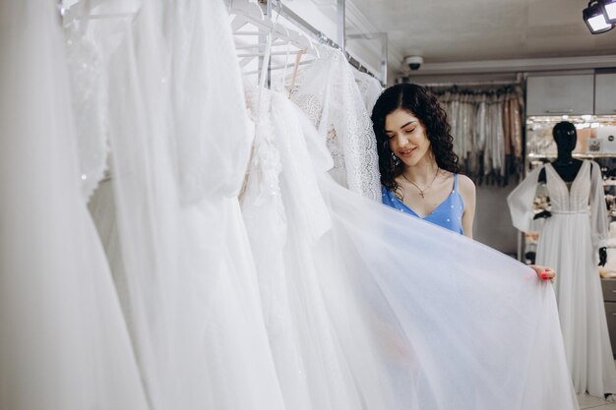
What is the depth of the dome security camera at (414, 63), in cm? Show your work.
Opposite edges: (404, 62), (423, 62)
Actual size ≈ 19.0 cm
Size in the image = 423 - 404 = 19 px
Focal length ≈ 530 px
Depth = focal length · actual size / size in the image = 530 · 19.0 / 19 = 530.0 cm
